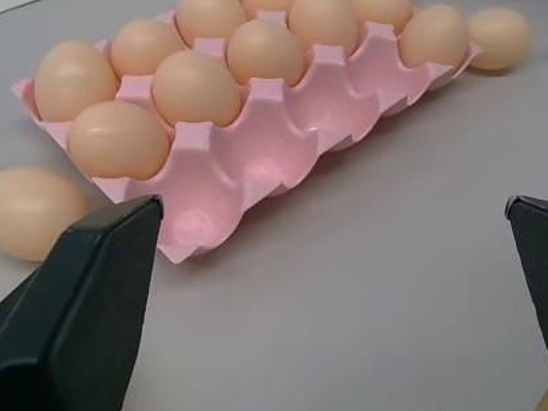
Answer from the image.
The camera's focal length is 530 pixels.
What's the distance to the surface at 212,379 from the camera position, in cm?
19.9
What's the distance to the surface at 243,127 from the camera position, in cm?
24.8
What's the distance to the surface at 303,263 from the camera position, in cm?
23.5
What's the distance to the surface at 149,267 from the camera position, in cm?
9.8
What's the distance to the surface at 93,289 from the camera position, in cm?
7.0
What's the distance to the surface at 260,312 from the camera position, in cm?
21.8
